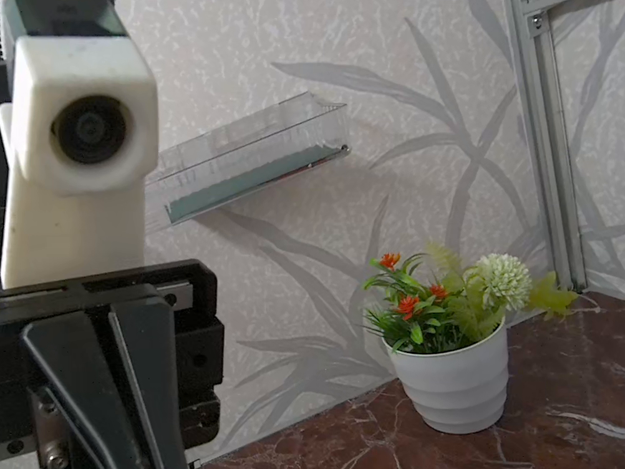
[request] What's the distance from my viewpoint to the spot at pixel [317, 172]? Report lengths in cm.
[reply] Roughly 74.5cm.
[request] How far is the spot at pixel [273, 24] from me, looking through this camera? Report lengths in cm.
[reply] Looks like 69.1cm.
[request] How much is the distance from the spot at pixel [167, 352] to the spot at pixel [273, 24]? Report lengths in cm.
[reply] That's roughly 62.6cm.
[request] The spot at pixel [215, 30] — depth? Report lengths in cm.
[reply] It's 66.8cm away.
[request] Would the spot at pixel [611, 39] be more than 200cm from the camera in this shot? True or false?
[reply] False.
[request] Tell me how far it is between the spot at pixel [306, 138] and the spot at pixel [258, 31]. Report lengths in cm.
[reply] Looks like 17.0cm.
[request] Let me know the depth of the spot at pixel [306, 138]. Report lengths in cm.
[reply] 62.5cm from the camera.
